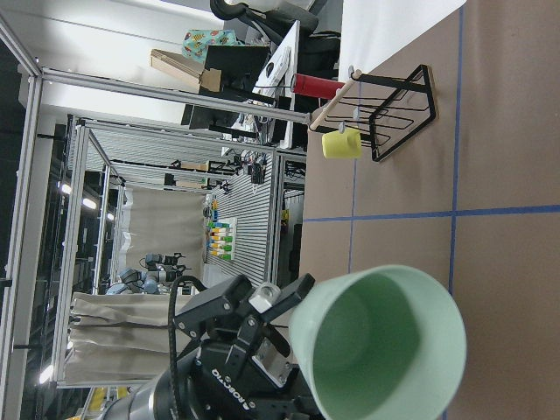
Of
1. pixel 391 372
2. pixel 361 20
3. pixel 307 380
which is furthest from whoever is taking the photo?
pixel 361 20

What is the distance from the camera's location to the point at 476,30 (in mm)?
725

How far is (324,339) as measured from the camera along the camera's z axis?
0.300 m

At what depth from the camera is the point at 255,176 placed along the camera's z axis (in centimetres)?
226.9

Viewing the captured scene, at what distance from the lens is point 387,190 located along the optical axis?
38.11 inches

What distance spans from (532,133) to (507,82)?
0.105m

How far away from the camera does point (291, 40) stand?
87.00 inches

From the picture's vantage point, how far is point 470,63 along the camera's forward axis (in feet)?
2.411

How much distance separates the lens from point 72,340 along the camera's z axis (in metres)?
1.716

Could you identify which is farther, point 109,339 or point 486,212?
point 109,339

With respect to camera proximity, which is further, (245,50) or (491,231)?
(245,50)

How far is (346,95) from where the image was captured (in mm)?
1233

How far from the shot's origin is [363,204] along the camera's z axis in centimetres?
107.1

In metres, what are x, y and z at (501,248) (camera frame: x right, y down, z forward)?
(0.348, 0.064, 0.634)

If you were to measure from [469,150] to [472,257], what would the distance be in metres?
0.189

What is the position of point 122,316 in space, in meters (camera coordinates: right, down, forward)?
(-0.696, 0.475, 1.776)

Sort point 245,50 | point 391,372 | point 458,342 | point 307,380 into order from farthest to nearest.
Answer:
point 245,50
point 391,372
point 458,342
point 307,380

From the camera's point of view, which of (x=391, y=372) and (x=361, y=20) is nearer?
(x=391, y=372)

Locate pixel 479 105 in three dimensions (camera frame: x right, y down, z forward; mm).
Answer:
(348, -180, 705)

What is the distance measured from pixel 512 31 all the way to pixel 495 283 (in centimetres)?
40.4

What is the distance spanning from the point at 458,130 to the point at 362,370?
0.603m

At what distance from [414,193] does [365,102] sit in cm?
36.4

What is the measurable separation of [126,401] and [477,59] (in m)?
0.752
